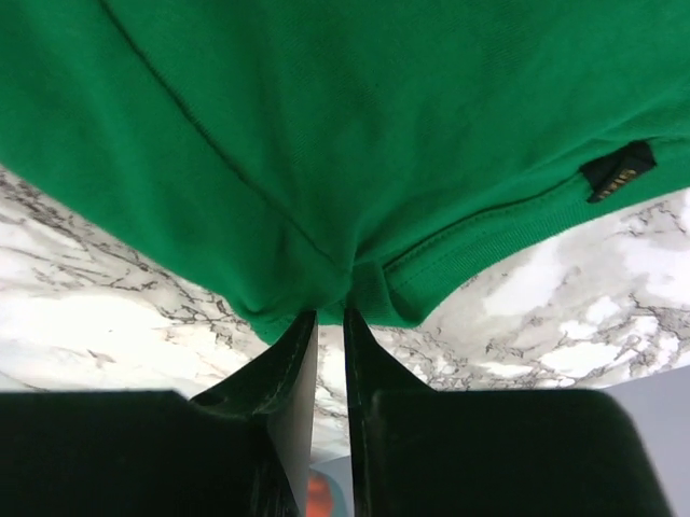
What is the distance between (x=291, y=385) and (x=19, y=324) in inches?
5.29

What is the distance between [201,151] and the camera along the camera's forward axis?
8.8 centimetres

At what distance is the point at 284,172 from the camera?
98mm

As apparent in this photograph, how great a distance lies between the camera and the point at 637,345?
0.773ft

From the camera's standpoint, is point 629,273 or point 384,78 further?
point 629,273

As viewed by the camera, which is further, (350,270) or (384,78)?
(350,270)

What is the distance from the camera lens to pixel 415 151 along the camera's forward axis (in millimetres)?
98

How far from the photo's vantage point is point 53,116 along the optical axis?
0.253ft

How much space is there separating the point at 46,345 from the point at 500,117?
0.615ft

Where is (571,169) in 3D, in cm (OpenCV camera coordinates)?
(6.1, -2.5, 11.4)

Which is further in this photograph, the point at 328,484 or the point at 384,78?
the point at 328,484

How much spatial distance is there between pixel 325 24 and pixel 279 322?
9.9 cm

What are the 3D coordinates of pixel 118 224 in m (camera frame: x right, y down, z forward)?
(-0.054, -0.009, 0.099)

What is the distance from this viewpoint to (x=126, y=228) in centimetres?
10.1

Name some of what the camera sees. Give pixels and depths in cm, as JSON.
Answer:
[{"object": "green cloth", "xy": [323, 129], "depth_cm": 9.2}]

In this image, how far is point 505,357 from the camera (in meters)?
0.23

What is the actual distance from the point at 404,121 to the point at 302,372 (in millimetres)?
61

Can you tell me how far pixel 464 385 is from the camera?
10.11 inches
